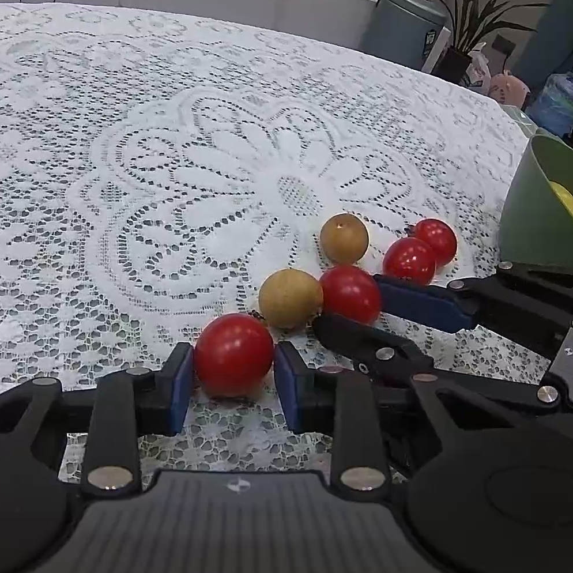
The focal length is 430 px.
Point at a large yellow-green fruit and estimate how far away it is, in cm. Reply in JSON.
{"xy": [291, 293], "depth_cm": 17.9}
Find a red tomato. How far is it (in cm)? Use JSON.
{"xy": [234, 350], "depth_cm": 14.1}
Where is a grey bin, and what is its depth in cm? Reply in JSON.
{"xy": [407, 23], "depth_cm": 124.4}
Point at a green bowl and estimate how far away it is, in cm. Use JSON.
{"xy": [538, 231], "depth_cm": 21.2}
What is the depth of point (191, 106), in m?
0.300
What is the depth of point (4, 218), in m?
0.191
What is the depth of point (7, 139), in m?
0.229
